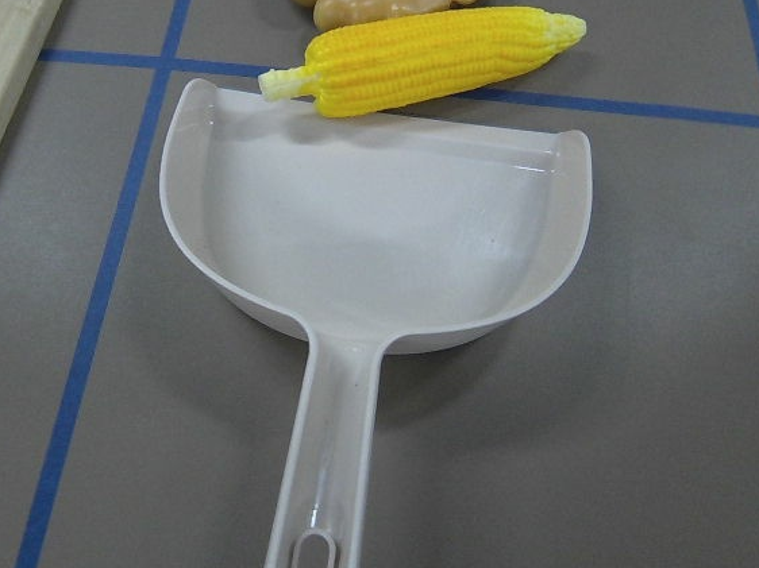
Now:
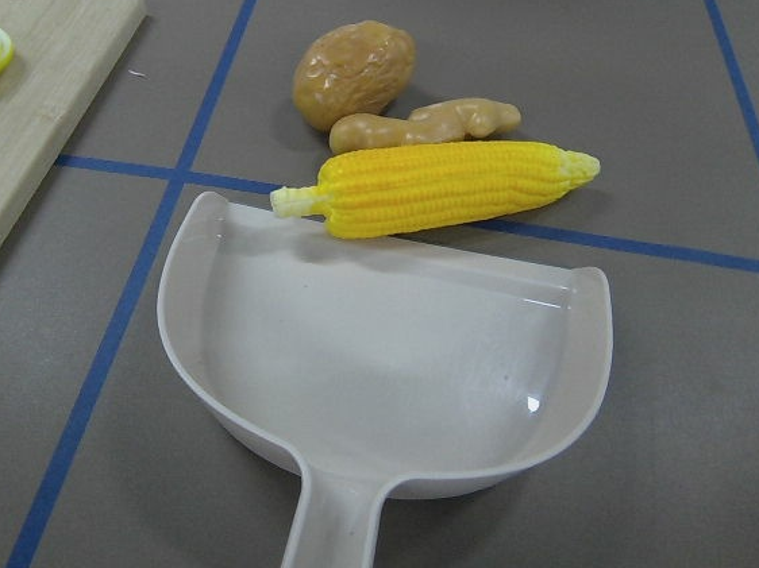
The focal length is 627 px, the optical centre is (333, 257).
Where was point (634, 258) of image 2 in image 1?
[617, 119]
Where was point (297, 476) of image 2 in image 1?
[303, 341]
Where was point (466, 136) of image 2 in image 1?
[452, 4]
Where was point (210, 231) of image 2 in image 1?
[201, 118]
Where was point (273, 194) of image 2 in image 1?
[261, 78]
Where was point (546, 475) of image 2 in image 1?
[530, 326]
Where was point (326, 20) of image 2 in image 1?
out of view
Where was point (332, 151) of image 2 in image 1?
[318, 28]
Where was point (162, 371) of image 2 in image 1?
[171, 256]
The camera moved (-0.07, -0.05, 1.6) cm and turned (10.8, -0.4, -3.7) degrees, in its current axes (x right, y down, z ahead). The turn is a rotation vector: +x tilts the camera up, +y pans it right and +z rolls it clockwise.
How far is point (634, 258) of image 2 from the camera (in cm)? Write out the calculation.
Match in image 1: (617, 119)
Lens distortion: small
Without the rotation = (617, 119) rotated by (-10.8, 0.4, 3.7) degrees = (621, 257)
Disparity in x = 621 - 634 = -13 px
Pixels from centre = 621 - 333 = 288 px
Depth = (focal length * move right - pixels from centre * move ahead) / disparity = (627 * (-0.07) - 288 * 1.6) / (-13) = (-43.89 - 460.8) / (-13) = -504.69 / (-13) = 38.8 cm
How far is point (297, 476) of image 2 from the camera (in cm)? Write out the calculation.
Match in image 1: (303, 341)
Lens distortion: small
Without the rotation = (303, 341) rotated by (-10.8, 0.4, 3.7) degrees = (297, 464)
Disparity in y = 464 - 476 = -12 px
Pixels from centre = 464 - 257 = 207 px
Depth = (focal length * move down - pixels from centre * move ahead) / disparity = (627 * (-0.05) - 207 * 1.6) / (-12) = (-31.35 - 331.2) / (-12) = -362.55 / (-12) = 30.2 cm
